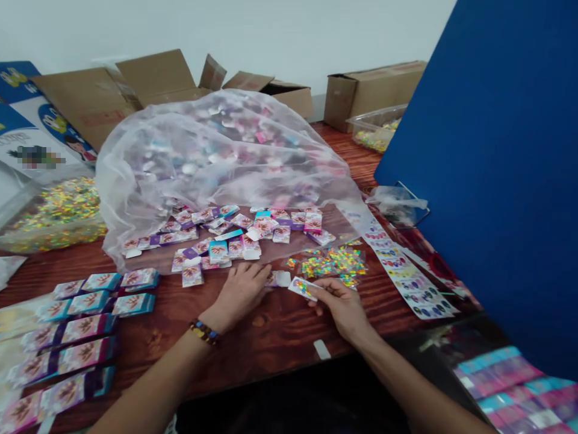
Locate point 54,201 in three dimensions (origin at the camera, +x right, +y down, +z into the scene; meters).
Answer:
(-0.771, -0.066, 0.535)

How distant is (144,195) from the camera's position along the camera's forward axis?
0.50 meters

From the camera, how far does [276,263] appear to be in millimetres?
442

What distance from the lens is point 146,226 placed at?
46.6cm

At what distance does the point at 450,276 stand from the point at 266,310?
38.3cm

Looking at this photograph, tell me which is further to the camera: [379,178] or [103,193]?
[379,178]

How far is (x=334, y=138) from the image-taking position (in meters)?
0.93

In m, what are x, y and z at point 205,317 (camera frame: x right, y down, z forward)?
(-0.131, 0.208, 0.283)

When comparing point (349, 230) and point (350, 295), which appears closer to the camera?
point (350, 295)

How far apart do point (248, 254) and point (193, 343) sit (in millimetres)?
222

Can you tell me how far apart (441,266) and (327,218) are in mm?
271

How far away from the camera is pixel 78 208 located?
0.56 m

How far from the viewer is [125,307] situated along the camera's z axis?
0.34 m

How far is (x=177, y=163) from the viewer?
0.54 meters

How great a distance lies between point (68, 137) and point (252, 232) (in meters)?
0.89

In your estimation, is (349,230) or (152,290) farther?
(349,230)

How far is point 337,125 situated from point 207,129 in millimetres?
691

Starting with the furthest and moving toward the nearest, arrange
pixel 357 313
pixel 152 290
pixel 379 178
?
pixel 379 178 > pixel 152 290 > pixel 357 313

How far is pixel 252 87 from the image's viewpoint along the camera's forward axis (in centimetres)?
69.4

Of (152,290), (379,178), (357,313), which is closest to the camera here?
(357,313)

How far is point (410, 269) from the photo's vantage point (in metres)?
0.44

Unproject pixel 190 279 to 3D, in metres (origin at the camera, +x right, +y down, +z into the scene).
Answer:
(-0.212, 0.178, 0.386)

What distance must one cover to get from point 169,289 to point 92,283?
0.15m
